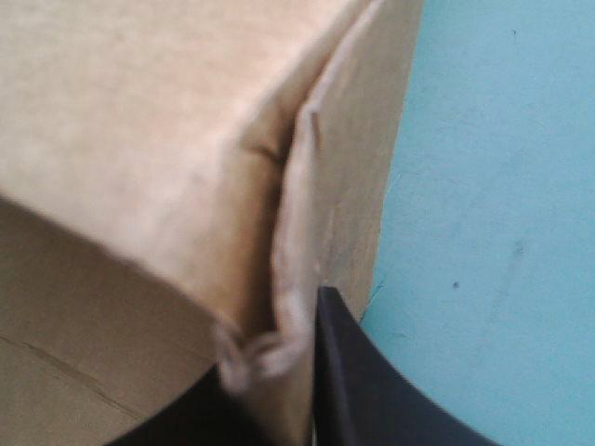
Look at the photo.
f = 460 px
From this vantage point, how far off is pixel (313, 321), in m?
0.103
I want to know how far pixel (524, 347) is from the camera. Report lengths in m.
0.209
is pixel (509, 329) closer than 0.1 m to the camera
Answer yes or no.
No.
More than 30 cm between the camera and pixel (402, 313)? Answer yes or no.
No.
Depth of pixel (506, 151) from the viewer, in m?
0.247
